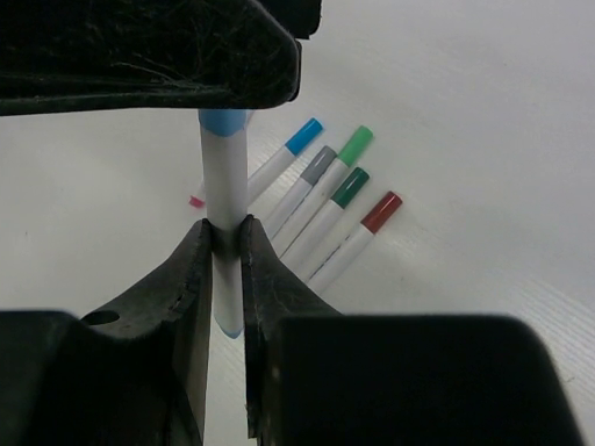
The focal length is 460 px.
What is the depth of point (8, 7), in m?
0.079
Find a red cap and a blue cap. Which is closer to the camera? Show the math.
Red cap: at (391, 201), depth ≈ 30.9 cm
Blue cap: at (310, 129), depth ≈ 34.5 cm
Comparison: 30.9 < 34.5
Closer: red cap
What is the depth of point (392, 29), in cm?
34.5
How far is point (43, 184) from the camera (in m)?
0.433
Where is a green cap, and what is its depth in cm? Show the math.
Pixel: (357, 178)
Edges: (337, 203), (364, 171)
Apparent size = √((364 - 337)² + (203 - 171)²) = 42 px
Actual size ≈ 2.9 cm
Distance from the camera = focal length · actual size / apparent size = 460 · 2.9 / 42 = 31.8 cm
